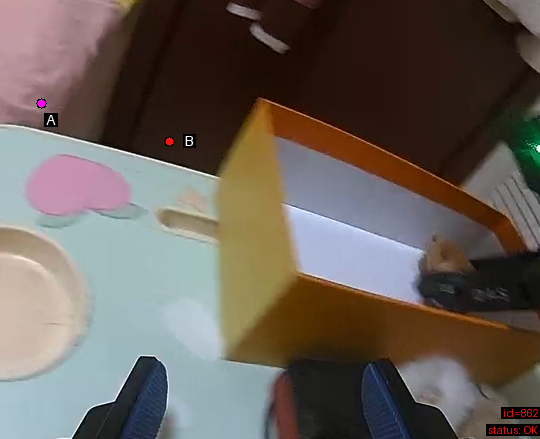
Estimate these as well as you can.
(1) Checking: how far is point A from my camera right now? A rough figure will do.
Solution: About 43 cm.
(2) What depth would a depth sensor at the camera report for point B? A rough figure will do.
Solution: About 93 cm.
